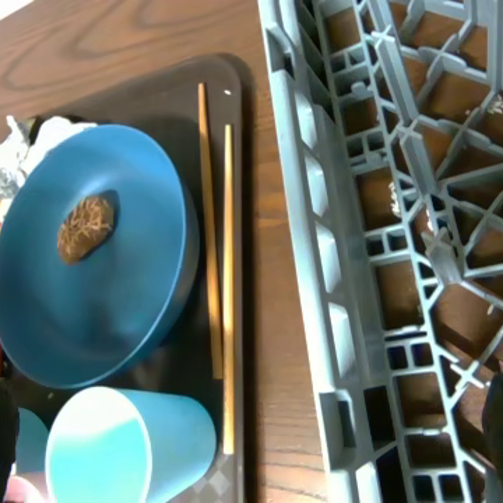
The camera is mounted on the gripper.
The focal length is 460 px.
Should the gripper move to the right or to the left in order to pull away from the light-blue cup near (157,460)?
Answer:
right
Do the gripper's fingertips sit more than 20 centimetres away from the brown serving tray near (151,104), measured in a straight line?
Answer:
Yes
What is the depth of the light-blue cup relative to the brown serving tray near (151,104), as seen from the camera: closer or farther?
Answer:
closer
